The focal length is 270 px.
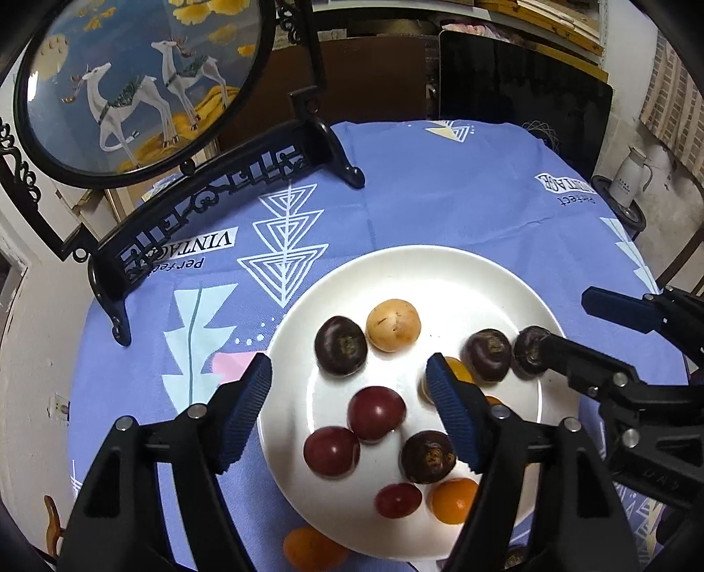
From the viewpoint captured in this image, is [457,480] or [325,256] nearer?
[457,480]

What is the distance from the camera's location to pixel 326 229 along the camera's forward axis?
0.309m

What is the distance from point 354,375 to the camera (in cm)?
20.8

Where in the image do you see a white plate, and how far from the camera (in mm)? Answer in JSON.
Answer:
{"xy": [462, 281], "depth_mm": 232}

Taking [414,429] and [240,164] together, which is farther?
[240,164]

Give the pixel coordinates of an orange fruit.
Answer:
(307,547)

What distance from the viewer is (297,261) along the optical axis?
0.931ft

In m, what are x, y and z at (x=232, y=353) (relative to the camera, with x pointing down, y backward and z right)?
(0.061, -0.233, -0.109)

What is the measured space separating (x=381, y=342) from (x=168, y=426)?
0.518ft

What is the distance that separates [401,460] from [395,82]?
1.086 meters

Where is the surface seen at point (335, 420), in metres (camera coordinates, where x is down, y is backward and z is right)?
(0.100, -0.189, -0.009)

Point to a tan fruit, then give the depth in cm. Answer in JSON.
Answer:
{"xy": [393, 324], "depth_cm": 19.5}

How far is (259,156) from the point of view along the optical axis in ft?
0.996

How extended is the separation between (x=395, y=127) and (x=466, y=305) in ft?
1.249

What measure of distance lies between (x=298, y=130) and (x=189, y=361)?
31.0cm

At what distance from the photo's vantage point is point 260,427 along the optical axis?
16.4 cm

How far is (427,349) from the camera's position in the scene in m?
0.214

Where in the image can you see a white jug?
(629, 175)

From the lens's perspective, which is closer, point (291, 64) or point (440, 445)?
point (440, 445)

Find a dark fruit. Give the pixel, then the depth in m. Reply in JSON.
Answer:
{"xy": [339, 346], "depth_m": 0.189}

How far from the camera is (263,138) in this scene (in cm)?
28.9

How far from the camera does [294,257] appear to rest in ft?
0.947
